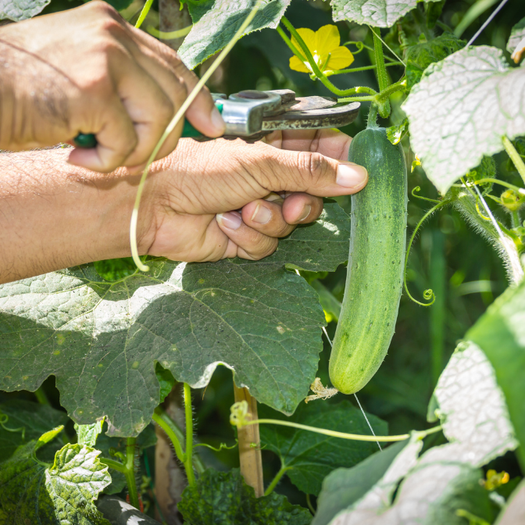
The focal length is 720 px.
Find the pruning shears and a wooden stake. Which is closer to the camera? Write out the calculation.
Pruning shears: at (265, 113), depth ≈ 43.1 cm
Wooden stake: at (250, 445), depth ≈ 49.6 cm
Comparison: 43.1 < 49.6
Answer: pruning shears
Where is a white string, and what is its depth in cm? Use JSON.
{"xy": [367, 421], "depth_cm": 50.3}
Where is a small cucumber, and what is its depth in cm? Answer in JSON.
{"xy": [373, 262], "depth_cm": 44.5}
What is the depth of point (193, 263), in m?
0.53
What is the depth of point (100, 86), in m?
0.37
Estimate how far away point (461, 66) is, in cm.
36.5
